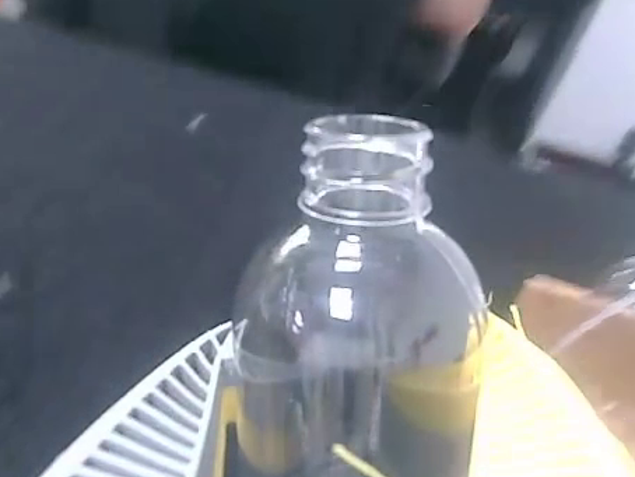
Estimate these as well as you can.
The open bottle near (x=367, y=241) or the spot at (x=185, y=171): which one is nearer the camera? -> the open bottle near (x=367, y=241)
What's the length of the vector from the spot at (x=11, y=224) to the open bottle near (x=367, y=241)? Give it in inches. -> 9.6 in
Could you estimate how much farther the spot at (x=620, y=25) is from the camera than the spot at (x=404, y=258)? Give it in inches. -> 57.6 in
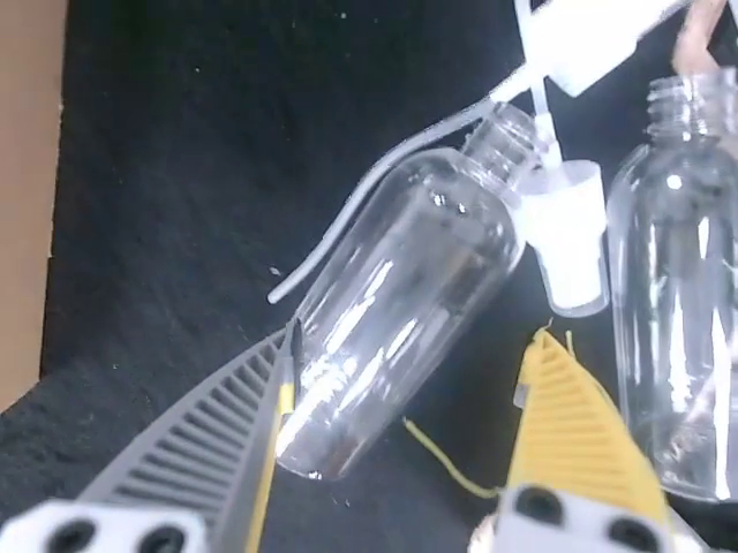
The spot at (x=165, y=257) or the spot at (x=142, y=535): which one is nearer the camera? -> the spot at (x=142, y=535)
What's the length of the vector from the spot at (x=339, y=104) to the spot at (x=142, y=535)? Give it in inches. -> 5.1 in
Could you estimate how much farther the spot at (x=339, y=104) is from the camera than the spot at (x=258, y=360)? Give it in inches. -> 1.8 in
